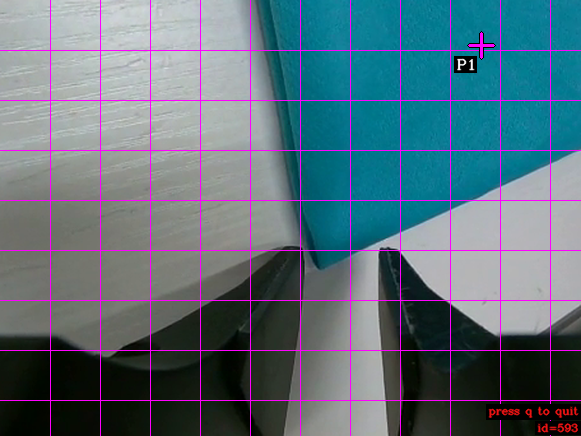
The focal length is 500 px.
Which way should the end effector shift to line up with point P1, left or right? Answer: right
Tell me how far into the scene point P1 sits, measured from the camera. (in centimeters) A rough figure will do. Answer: 17 cm
